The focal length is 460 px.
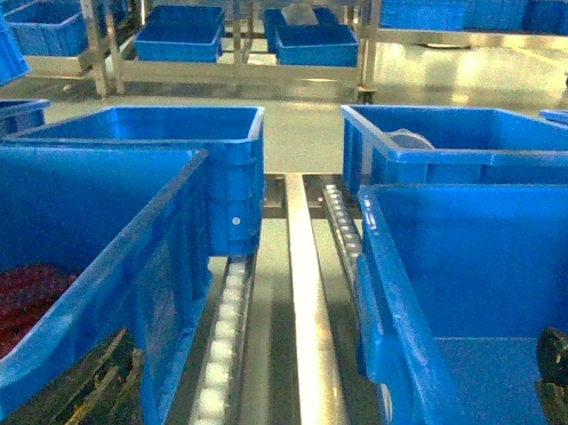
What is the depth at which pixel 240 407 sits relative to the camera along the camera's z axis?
0.406m

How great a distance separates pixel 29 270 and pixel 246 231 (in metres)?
0.266

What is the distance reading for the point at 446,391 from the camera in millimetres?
168

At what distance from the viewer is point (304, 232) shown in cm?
73.7

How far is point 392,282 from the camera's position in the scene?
24.9cm

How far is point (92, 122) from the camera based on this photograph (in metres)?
0.869

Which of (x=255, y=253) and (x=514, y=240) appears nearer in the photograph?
(x=514, y=240)

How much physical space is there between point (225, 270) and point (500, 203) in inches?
13.67

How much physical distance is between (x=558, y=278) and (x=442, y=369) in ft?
1.036

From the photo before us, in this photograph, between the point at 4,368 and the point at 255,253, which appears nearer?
the point at 4,368

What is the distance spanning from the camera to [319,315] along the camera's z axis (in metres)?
0.508

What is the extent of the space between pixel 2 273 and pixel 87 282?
0.399 meters

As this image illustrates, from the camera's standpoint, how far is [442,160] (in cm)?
54.1

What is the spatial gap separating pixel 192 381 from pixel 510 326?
1.034ft

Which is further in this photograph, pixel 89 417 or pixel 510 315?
pixel 510 315

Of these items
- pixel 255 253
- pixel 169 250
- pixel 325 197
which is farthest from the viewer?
pixel 325 197

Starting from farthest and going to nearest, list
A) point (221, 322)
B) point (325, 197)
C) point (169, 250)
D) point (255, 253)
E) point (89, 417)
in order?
point (325, 197) → point (255, 253) → point (221, 322) → point (169, 250) → point (89, 417)

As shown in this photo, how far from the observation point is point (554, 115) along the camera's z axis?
0.952m

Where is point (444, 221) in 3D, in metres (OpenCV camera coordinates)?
(0.144, 0.008, 0.411)

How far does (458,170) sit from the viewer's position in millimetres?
550

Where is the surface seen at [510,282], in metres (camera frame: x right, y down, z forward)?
(0.217, 0.067, 0.431)

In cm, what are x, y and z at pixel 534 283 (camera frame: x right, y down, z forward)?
(24.0, 6.9, 43.1)

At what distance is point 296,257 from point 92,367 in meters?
0.570
